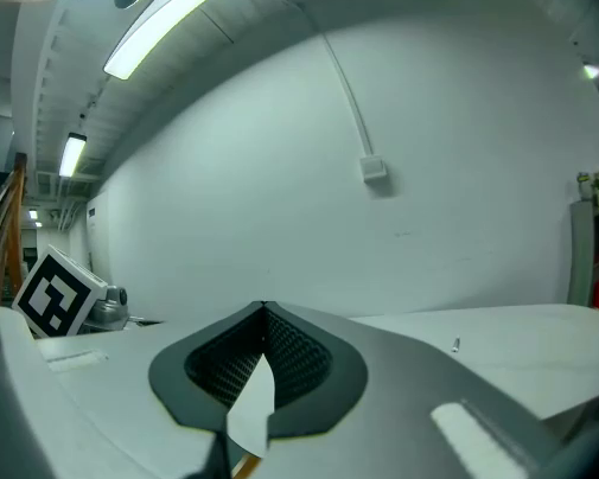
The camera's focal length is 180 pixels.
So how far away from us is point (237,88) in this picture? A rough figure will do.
Point (237,88) is at a depth of 78 centimetres.
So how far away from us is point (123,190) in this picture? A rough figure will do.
The z-distance from the camera to point (123,190) is 132 centimetres.
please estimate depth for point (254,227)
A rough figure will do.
Point (254,227) lies at roughly 85 centimetres from the camera.
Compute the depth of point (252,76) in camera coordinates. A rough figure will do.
The distance between the lens and point (252,76) is 75 centimetres.
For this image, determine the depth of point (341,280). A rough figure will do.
The camera's distance to point (341,280) comes out to 75 centimetres.
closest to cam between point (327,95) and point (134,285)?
Comparing point (327,95) with point (134,285), the nearer to the camera is point (327,95).
